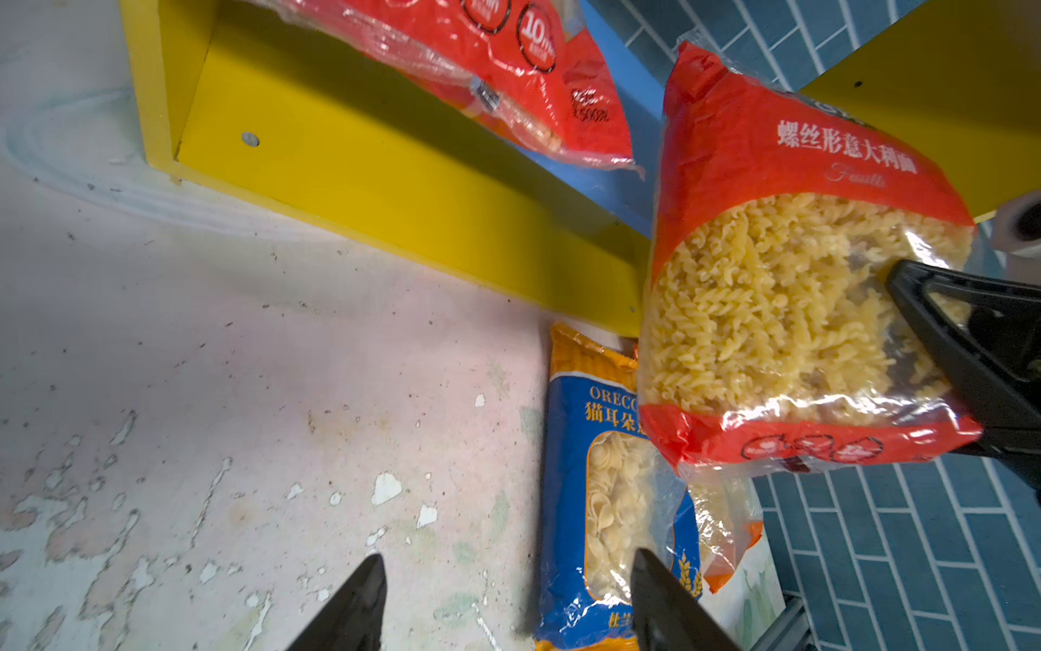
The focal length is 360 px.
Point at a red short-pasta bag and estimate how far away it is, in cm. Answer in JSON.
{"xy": [786, 364], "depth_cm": 16.9}
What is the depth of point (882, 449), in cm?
18.0
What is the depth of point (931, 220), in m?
0.173
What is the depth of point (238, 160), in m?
0.231
